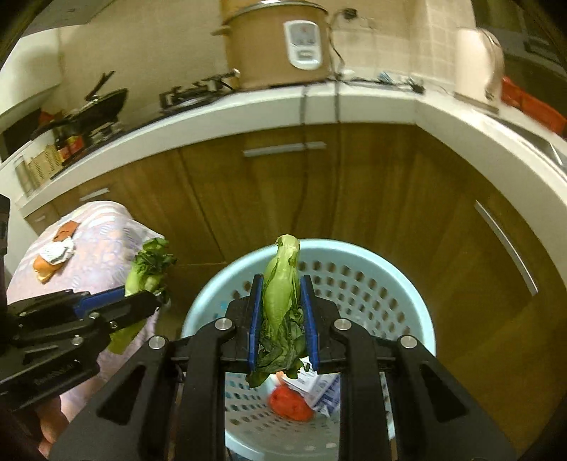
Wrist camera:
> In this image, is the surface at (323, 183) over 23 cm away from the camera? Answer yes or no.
Yes
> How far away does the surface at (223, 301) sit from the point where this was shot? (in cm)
26.2 cm
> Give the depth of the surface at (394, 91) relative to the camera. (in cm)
31.6 cm
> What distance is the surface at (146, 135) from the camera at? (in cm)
32.0 cm
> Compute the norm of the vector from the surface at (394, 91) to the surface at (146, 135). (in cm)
47.7 cm
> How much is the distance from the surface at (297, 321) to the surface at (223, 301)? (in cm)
18.3 cm
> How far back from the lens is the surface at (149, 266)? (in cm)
13.4 cm
